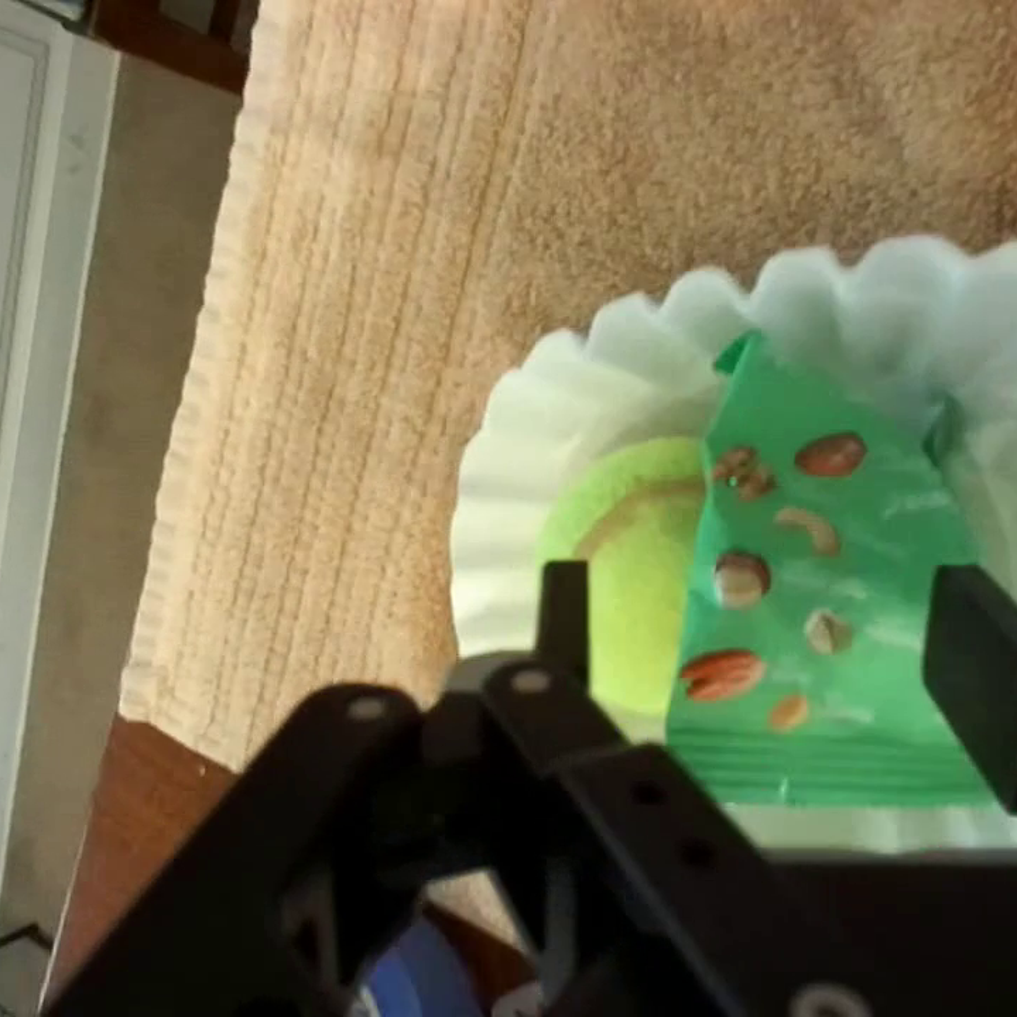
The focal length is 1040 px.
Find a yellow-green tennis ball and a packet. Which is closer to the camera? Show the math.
Yellow-green tennis ball: at (623, 517), depth ≈ 21.8 cm
Packet: at (805, 725), depth ≈ 17.8 cm
Depths: 17.8 < 21.8
Closer: packet
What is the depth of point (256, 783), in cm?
10.3
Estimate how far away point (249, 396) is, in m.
0.34
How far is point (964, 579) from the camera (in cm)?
15.6
